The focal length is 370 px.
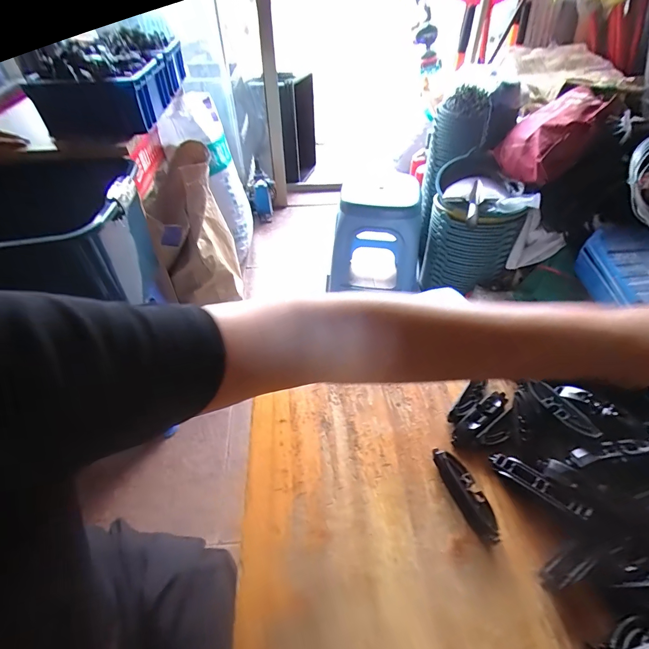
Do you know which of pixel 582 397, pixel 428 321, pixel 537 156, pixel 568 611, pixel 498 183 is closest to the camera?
pixel 428 321

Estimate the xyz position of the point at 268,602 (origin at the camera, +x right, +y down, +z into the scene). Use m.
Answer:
(-0.042, 0.206, 0.270)

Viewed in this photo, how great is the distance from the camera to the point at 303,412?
382mm

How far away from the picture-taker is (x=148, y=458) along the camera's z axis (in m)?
1.135

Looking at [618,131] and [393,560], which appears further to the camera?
[618,131]

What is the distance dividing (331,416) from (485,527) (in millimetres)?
164

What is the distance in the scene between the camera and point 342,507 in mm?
316

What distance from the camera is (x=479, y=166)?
4.136 feet

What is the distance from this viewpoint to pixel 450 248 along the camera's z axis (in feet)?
4.368

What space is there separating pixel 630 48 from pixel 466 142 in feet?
3.315

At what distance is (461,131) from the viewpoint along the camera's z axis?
4.201 ft

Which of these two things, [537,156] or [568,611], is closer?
[568,611]

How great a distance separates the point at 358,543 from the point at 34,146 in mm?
1478

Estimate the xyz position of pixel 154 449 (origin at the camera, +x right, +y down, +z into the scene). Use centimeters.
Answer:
(-54.3, 39.8, 116.8)

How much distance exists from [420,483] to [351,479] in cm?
6.2

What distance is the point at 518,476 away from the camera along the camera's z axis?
1.041ft

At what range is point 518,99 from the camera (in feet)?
4.079

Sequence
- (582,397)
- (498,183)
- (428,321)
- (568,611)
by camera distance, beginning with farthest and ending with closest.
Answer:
(498,183)
(582,397)
(568,611)
(428,321)

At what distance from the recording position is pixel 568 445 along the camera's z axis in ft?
1.064

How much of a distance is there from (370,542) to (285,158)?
88.73 inches

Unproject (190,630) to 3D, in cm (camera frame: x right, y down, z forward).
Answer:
(-12.2, 28.0, 33.4)

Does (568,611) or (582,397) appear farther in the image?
(582,397)
